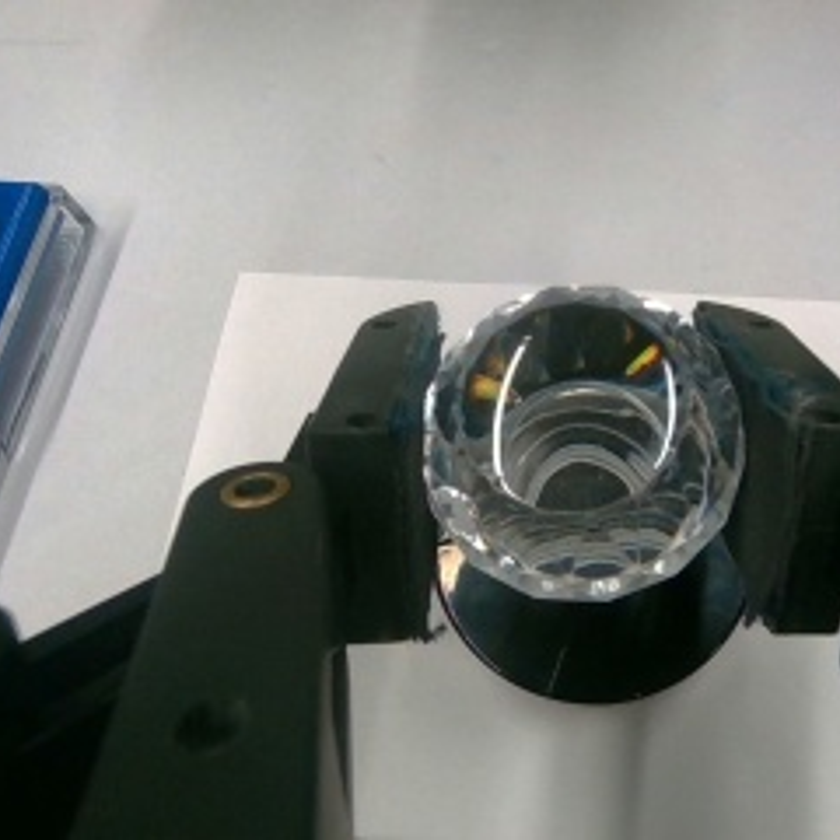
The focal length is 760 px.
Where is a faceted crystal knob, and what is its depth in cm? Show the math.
Position in the image: (582, 407)
Edge pixels: (428, 444), (740, 444)
Size in the image = 740 - 428 = 312 px
Real size: about 3.7 cm
Distance = focal length * real size / size in the image = 760 * 3.7 / 312 = 9.0 cm
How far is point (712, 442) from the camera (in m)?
0.091
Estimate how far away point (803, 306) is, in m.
0.150
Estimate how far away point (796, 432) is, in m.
0.080
